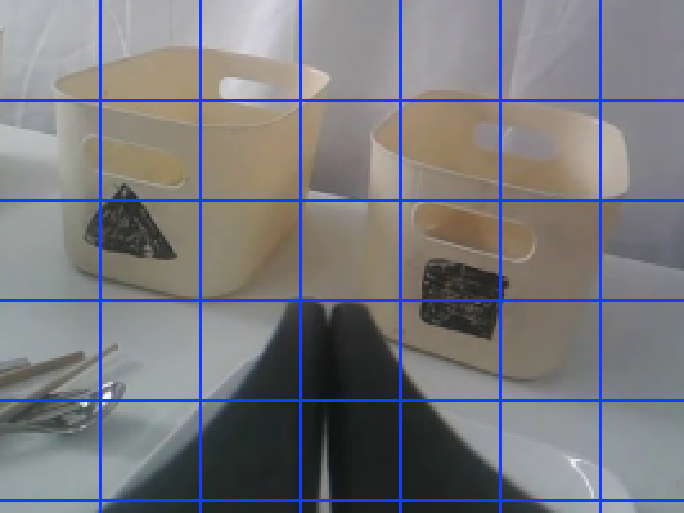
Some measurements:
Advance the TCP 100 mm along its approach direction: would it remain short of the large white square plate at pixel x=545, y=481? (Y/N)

Y

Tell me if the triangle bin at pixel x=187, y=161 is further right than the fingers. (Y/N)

N

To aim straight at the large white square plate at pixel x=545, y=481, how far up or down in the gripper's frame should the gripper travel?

down by 245 mm

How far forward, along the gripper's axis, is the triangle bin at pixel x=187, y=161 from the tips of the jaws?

around 359 mm

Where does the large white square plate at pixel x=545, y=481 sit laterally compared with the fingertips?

right by 128 mm

